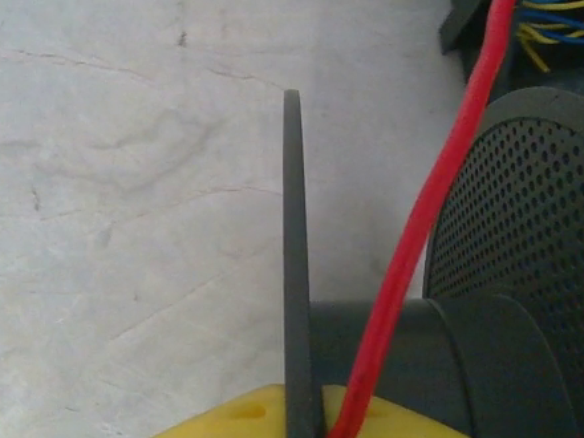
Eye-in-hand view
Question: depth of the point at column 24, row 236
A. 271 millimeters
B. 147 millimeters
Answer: A

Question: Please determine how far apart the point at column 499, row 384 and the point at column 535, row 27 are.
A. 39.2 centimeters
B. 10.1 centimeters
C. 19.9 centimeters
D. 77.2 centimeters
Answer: C

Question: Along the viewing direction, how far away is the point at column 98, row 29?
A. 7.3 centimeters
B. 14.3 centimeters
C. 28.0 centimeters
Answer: C

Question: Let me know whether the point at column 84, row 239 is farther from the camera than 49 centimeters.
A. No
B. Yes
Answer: A

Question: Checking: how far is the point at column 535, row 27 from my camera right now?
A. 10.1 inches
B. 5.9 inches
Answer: A

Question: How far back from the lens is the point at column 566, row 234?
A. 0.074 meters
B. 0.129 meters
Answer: B

